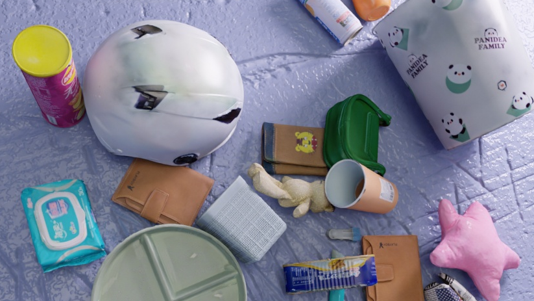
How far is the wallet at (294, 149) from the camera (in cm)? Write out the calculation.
Edge pixels: (261, 149), (323, 149)
Actual size across the line of sight ≈ 10.6 cm
Size in the image = 323 - 261 = 62 px
Focal length ≈ 600 px
Depth = focal length · actual size / size in the image = 600 · 10.6 / 62 = 102.6 cm
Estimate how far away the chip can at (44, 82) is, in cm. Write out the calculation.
Edge pixels: (28, 27), (78, 122)
Actual size across the line of sight ≈ 15.5 cm
Size in the image = √((78 - 28)² + (122 - 27)²) = 107 px
Depth = focal length · actual size / size in the image = 600 · 15.5 / 107 = 86.9 cm
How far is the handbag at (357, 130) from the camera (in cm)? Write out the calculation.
Edge pixels: (362, 94), (362, 164)
Actual size across the line of sight ≈ 12.0 cm
Size in the image = 164 - 94 = 70 px
Depth = focal length · actual size / size in the image = 600 · 12.0 / 70 = 102.9 cm
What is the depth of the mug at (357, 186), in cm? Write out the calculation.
Edge pixels: (324, 184), (398, 195)
Actual size across the line of sight ≈ 12.3 cm
Size in the image = √((398 - 324)² + (195 - 184)²) = 75 px
Depth = focal length · actual size / size in the image = 600 · 12.3 / 75 = 98.4 cm
